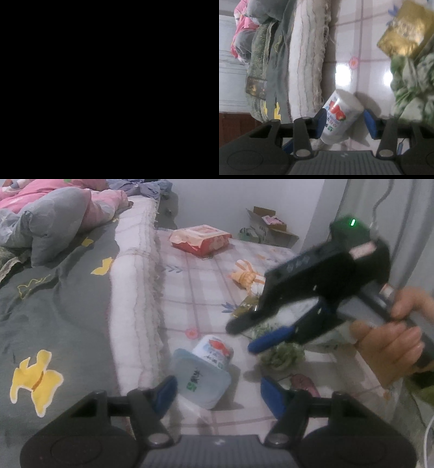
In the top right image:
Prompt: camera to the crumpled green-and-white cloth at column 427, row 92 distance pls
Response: About 10.8 cm

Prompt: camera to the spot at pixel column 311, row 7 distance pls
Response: About 25.7 cm

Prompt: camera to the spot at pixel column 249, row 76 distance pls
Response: About 60.2 cm

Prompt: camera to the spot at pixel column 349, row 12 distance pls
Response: About 24.6 cm

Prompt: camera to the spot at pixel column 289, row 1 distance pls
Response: About 42.2 cm

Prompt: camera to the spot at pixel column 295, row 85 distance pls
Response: About 27.8 cm

